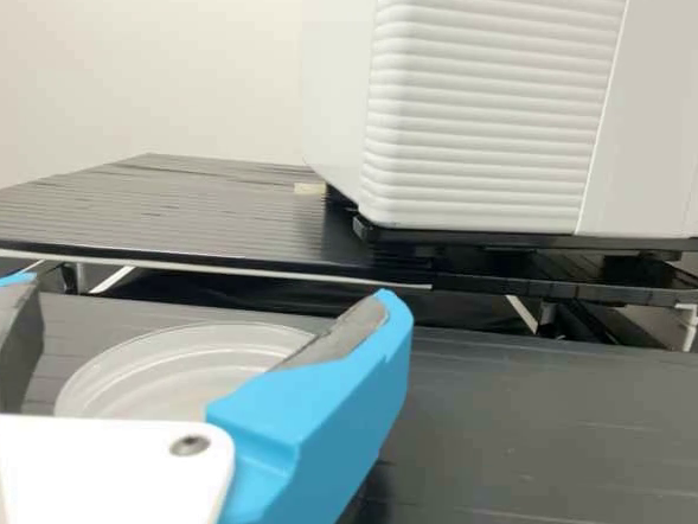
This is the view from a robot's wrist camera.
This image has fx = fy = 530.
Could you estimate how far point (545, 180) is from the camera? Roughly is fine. 30cm
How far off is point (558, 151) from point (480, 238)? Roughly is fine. 7cm
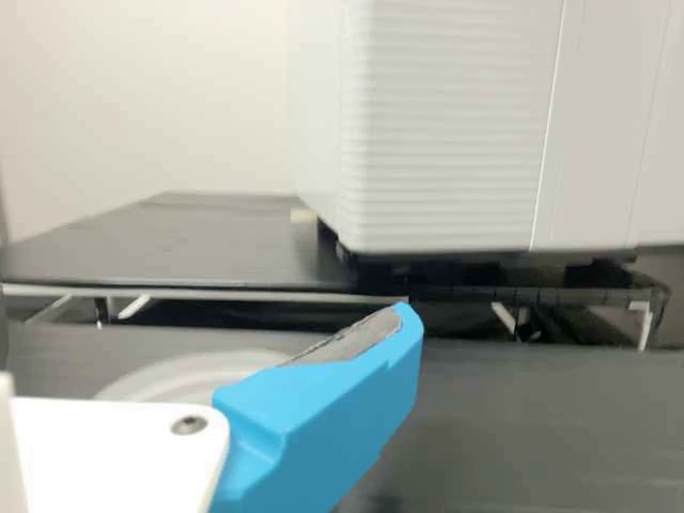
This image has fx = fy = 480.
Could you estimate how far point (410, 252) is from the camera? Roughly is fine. 32cm
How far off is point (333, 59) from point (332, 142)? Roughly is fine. 5cm
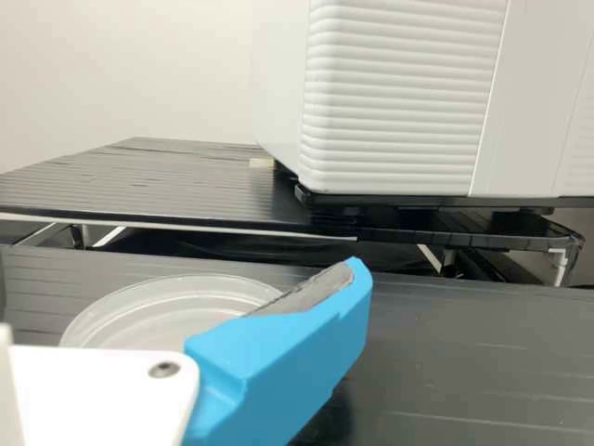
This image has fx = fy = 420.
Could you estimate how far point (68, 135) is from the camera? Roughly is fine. 100cm
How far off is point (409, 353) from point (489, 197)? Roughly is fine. 18cm
